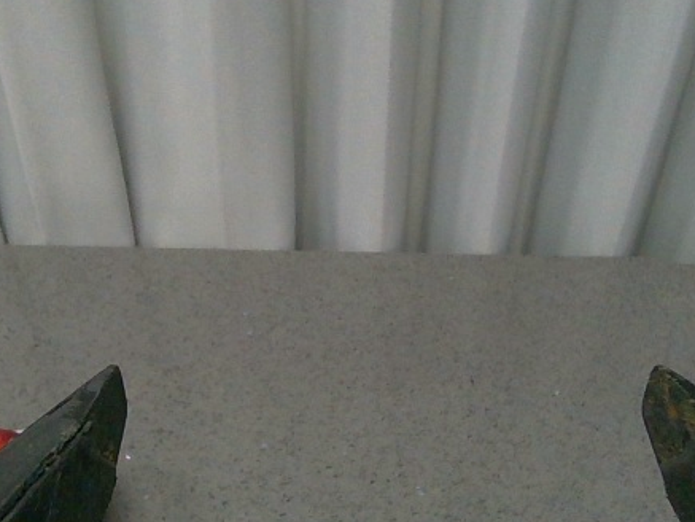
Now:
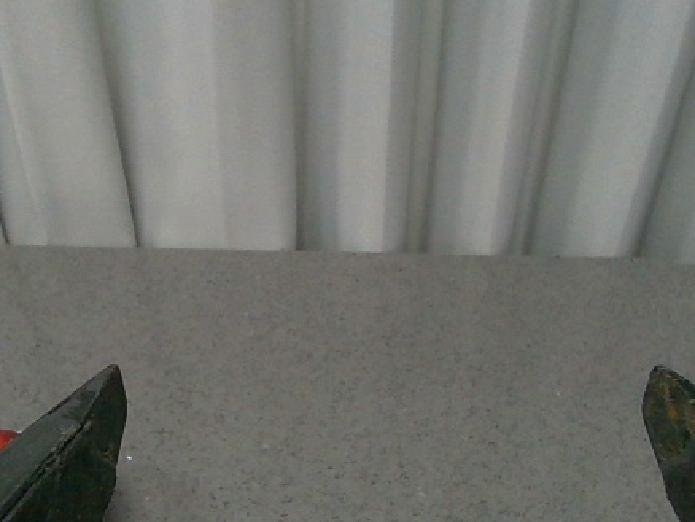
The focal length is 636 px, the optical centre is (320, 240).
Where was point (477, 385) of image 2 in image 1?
[476, 385]
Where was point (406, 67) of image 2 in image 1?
[404, 67]
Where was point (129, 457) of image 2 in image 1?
[128, 457]
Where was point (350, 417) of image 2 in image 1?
[349, 417]
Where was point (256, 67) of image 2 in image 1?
[255, 67]
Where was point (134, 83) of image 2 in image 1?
[133, 83]
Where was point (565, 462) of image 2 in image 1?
[563, 461]
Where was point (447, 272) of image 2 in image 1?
[446, 272]
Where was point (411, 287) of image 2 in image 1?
[409, 286]
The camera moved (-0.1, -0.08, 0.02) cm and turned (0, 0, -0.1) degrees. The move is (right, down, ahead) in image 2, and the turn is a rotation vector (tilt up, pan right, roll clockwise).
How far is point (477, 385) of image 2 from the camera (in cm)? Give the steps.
Match in image 1: (476, 385)
Lens distortion: small
Without the rotation = (476, 385) rotated by (0, 0, 0.1) degrees = (476, 385)
Parallax in x = 476 - 477 = -1 px, too small to triangulate
Depth ≈ 50.3 cm
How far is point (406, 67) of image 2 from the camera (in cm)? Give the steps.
Match in image 1: (404, 67)
Lens distortion: small
Without the rotation = (404, 67) rotated by (0, 0, 0.1) degrees = (404, 67)
Parallax in x = 404 - 406 = -2 px, too small to triangulate
Depth ≈ 59.0 cm
